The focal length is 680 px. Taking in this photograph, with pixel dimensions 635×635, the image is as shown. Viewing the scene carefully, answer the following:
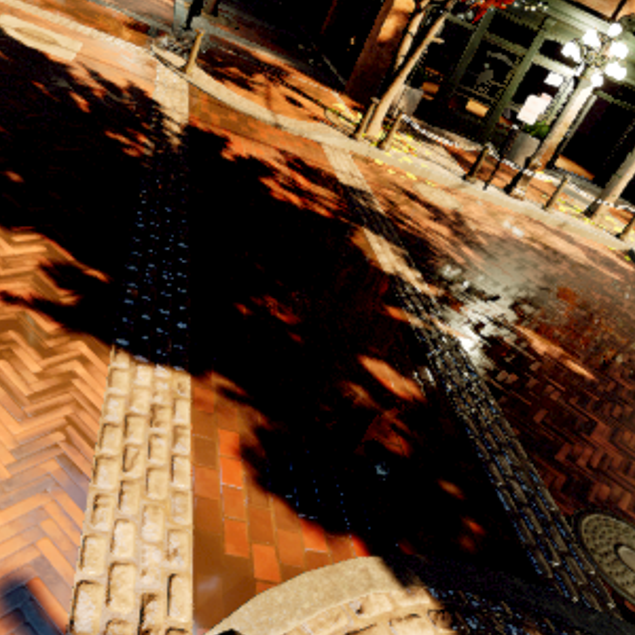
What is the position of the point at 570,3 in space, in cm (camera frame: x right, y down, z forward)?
(591, -746, 1621)

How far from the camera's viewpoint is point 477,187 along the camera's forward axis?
45.7 ft

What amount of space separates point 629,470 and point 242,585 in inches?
181

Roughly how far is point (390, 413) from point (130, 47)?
32.2ft

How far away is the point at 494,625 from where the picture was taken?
14.1ft

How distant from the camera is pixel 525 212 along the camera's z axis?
14.3 m

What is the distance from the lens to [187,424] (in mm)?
4588

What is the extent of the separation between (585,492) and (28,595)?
187 inches

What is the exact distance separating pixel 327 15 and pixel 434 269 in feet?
52.7

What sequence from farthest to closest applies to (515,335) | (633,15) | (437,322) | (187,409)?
(633,15)
(515,335)
(437,322)
(187,409)

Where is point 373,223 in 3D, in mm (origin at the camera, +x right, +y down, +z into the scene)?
(774, -1377, 9781)

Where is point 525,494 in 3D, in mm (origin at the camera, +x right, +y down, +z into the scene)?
(1659, 1411, 5707)

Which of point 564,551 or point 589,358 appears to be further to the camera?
point 589,358

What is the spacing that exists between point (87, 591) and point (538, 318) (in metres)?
7.43

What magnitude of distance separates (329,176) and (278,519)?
7.42 meters

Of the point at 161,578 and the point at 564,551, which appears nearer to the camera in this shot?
the point at 161,578

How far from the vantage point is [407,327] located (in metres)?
7.37

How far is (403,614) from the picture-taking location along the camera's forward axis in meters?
4.05

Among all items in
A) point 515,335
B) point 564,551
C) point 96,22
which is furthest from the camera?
point 96,22

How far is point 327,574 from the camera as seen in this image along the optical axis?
401 cm

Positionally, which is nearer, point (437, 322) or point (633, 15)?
point (437, 322)

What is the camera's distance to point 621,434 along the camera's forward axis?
744cm

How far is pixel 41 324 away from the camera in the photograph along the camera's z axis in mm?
4761
